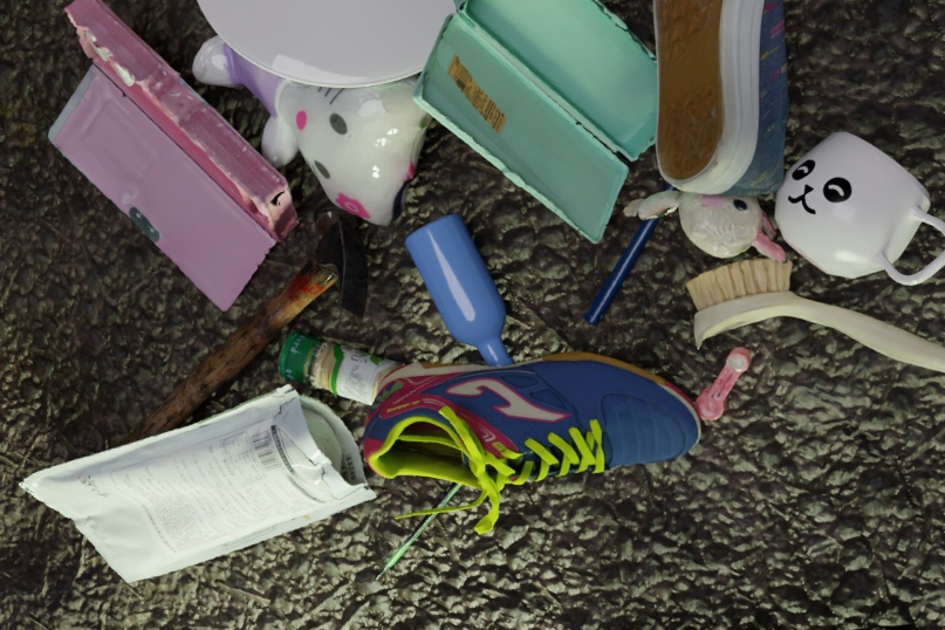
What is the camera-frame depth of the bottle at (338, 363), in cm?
85.5
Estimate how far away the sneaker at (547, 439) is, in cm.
77.1
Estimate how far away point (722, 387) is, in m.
0.766
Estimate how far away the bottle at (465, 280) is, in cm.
81.2
